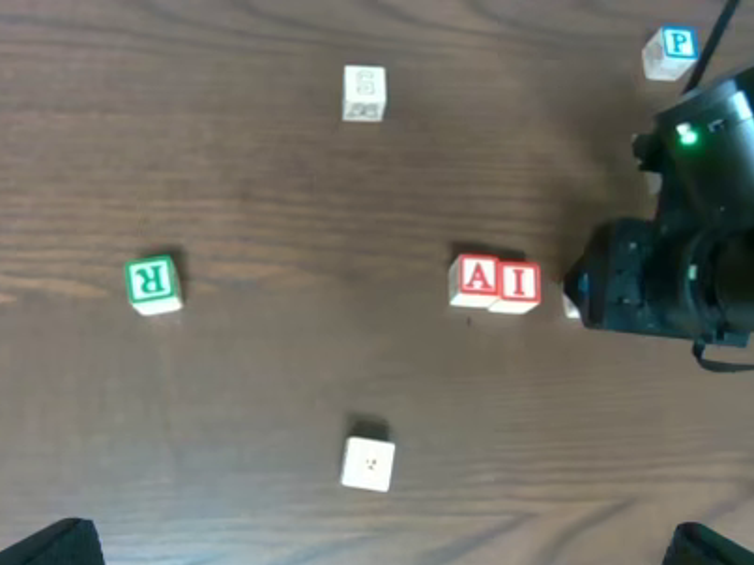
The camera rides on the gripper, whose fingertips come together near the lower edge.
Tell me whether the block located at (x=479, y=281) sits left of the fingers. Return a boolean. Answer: False
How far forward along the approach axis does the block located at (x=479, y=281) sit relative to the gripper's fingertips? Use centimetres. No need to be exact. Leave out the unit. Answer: 34
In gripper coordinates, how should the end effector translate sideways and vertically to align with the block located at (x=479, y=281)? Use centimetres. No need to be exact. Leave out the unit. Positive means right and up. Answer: 7, -8
